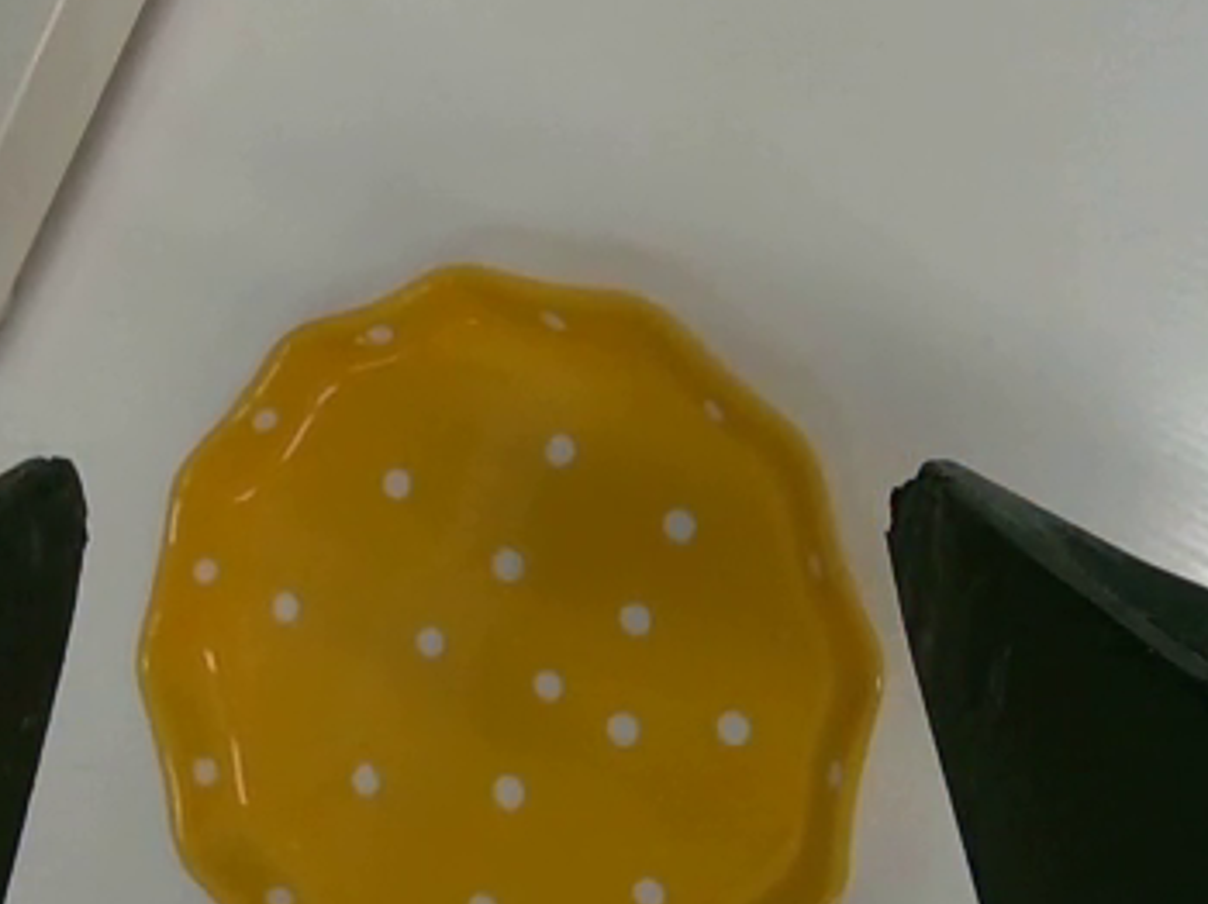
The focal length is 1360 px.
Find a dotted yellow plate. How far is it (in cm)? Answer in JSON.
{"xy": [509, 664], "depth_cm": 34.1}
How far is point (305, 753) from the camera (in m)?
0.36
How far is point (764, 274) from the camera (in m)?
0.34
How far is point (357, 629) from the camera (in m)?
0.36
